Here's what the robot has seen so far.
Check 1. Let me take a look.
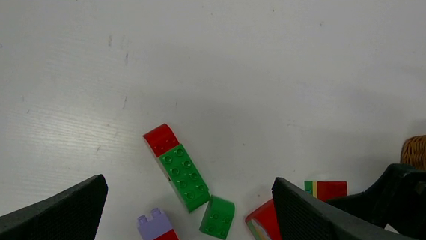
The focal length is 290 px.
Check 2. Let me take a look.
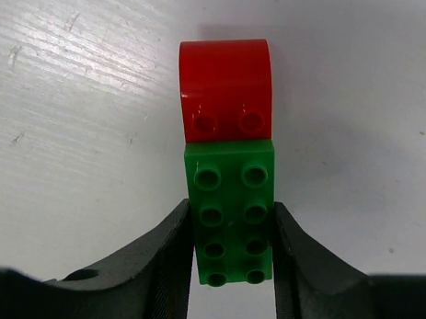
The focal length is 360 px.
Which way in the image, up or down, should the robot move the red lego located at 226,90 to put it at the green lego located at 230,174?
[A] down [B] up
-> [A]
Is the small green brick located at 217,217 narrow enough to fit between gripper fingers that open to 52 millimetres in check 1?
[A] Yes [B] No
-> [A]
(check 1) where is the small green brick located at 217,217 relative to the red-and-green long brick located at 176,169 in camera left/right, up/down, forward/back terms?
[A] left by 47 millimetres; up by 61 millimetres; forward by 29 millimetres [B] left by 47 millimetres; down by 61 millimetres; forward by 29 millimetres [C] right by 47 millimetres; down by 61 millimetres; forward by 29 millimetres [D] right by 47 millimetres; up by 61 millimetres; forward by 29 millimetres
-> [C]
